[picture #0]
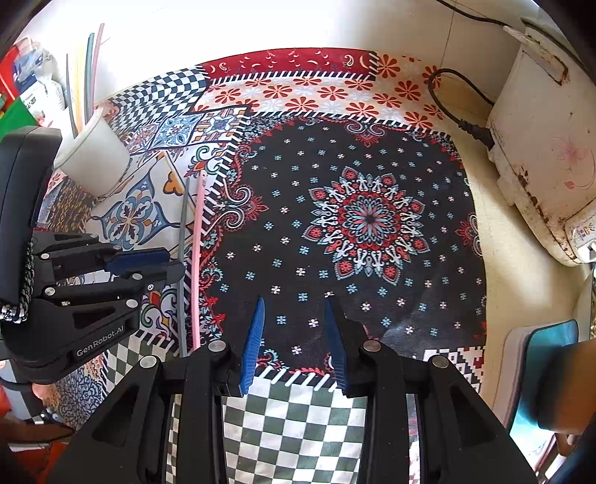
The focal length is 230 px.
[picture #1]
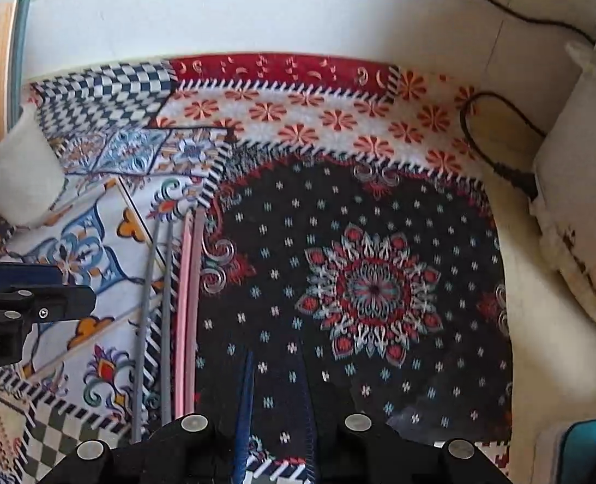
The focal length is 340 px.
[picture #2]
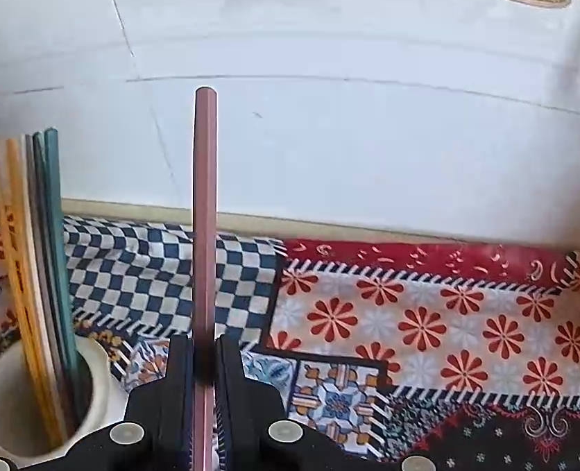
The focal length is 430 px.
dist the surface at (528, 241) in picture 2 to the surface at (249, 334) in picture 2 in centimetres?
Just about 22.4 centimeters.

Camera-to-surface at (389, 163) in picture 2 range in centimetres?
It's roughly 27.0 centimeters from the lens.

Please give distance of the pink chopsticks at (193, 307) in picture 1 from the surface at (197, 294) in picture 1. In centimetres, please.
Straight line: 1.0 centimeters.

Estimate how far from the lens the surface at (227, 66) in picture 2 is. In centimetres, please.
It's roughly 23.8 centimeters from the lens.

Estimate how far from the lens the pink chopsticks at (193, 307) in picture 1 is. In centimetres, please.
The depth is 20.4 centimeters.

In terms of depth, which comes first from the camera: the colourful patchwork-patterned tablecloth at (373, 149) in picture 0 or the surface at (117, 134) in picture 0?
The colourful patchwork-patterned tablecloth at (373, 149) in picture 0 is closer to the camera.

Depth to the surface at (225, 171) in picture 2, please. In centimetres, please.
30.0 centimeters.

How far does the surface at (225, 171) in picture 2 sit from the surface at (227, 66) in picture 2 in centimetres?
Looks like 8.3 centimeters.

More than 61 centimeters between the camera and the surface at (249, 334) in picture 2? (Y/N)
N

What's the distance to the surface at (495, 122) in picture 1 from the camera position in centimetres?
About 31.4 centimeters.

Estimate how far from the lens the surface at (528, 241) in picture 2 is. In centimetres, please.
About 29.2 centimeters.

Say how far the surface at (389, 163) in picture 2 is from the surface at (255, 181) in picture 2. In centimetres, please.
~9.6 centimeters

